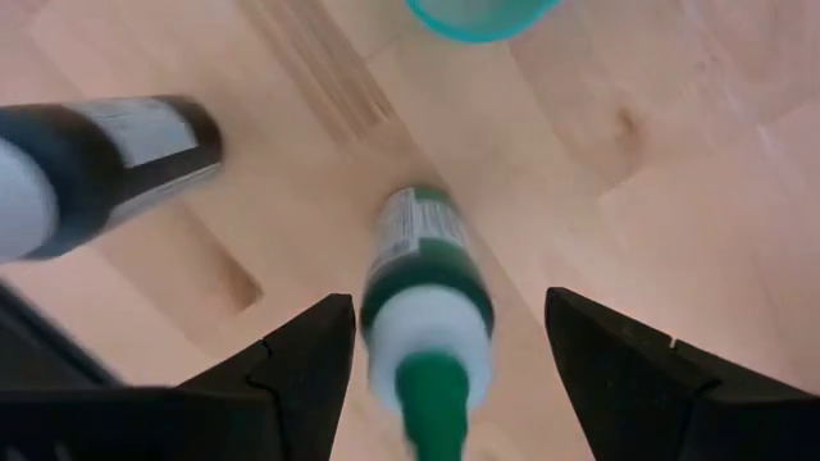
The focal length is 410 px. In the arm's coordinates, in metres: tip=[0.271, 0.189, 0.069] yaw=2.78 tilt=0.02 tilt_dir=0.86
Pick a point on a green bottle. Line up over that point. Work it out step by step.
Green bottle: at (427, 288)
Where the gripper would land: (453, 301)
Offset right in the image ≈ -0.007 m
Offset up in the image ≈ 0.010 m
Image right, in the arm's axes = (cos(yaw), sin(yaw)) = (cos(2.78), sin(2.78)) = (-0.935, 0.354)
Image up, in the arm's axes = (-sin(yaw), cos(yaw)) = (-0.354, -0.935)
Move = offset right × image right + offset up × image up = -0.007 × (-0.935, 0.354) + 0.010 × (-0.354, -0.935) = (0.003, -0.012) m
New position = tip + move = (0.271, 0.189) + (0.003, -0.012) = (0.274, 0.177) m
Distance to move = √(0.003² + (-0.012)²) = 0.012 m
Lined up before moving (within 0.02 m)? 0.012 < 0.02, so yes
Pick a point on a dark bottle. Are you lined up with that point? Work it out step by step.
Dark bottle: at (110, 161)
Where the gripper would land: (453, 301)
Offset right in the image ≈ -0.088 m
Offset up in the image ≈ 0.036 m
Image right, in the arm's axes = (cos(yaw), sin(yaw)) = (cos(2.78), sin(2.78)) = (-0.935, 0.354)
Image up, in the arm's axes = (-sin(yaw), cos(yaw)) = (-0.354, -0.935)
Move = offset right × image right + offset up × image up = -0.088 × (-0.935, 0.354) + 0.036 × (-0.354, -0.935) = (0.070, -0.065) m
New position = tip + move = (0.271, 0.189) + (0.070, -0.065) = (0.341, 0.124) m
Distance to move = √(0.070² + (-0.065)²) = 0.096 m
Lined up (within 0.02 m)? 0.096 ≥ 0.02, so no
